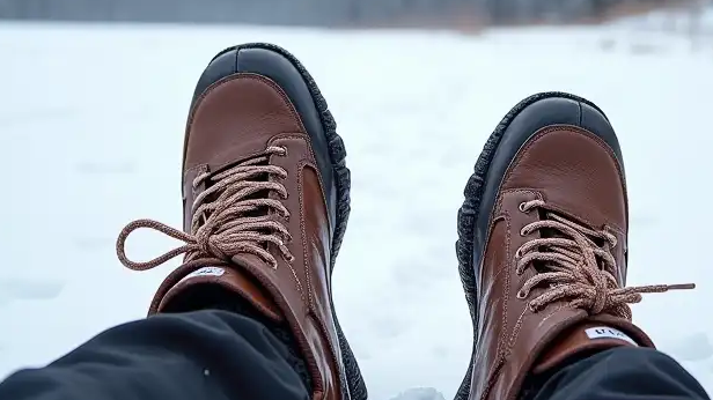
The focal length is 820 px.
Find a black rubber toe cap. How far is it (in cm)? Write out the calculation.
Pixel: (519, 135)
Opposite edges: (475, 221), (583, 97)
Apparent size = √((583 - 475)² + (221 - 97)²) = 164 px
Real size ≈ 10.2 cm
Depth = focal length · real size / apparent size = 820 · 10.2 / 164 = 51.0 cm
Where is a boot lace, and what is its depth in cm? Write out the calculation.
Pixel: (575, 267)
Opposite edges: (520, 234), (693, 288)
Apparent size = √((693 - 520)² + (288 - 234)²) = 181 px
Real size ≈ 9.4 cm
Depth = focal length · real size / apparent size = 820 · 9.4 / 181 = 42.6 cm
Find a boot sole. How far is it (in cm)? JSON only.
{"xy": [340, 189], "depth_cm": 51.9}
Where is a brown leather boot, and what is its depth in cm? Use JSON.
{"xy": [269, 235], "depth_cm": 42.8}
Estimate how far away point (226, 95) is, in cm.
53.3
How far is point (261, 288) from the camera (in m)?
0.380
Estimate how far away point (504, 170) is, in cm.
49.0
